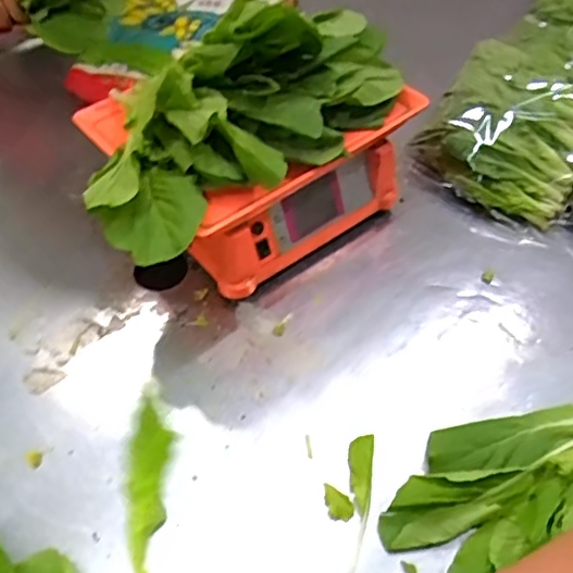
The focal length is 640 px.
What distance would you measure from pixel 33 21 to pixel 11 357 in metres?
0.38

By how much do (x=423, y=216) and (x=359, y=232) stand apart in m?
0.08

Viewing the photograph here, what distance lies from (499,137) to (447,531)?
420 mm

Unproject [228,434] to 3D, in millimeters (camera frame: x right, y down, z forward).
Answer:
(-51, 132, 572)

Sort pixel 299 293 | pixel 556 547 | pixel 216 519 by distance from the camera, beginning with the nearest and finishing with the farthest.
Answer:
1. pixel 556 547
2. pixel 216 519
3. pixel 299 293

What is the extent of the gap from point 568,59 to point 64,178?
61.5cm

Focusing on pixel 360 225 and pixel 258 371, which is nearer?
pixel 258 371

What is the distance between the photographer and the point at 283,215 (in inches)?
25.03

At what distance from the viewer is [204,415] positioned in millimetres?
584

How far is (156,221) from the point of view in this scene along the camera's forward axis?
55.9cm

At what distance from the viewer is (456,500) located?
50.8cm

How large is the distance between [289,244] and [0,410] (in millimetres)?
316

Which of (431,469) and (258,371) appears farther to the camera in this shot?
(258,371)

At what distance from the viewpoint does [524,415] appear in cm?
56.6

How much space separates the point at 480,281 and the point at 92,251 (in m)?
0.42

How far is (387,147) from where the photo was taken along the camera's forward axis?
658mm

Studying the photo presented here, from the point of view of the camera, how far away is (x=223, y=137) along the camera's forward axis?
0.56 m

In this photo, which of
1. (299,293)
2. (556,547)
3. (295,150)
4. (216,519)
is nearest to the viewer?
(556,547)

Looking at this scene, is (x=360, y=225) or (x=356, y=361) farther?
(x=360, y=225)

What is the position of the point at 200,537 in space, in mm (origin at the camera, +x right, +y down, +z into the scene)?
(-69, 203, 518)

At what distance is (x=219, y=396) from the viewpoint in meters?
0.60

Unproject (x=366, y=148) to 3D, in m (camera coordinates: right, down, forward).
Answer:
(0.082, -0.141, 0.653)

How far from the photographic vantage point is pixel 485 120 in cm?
70.7
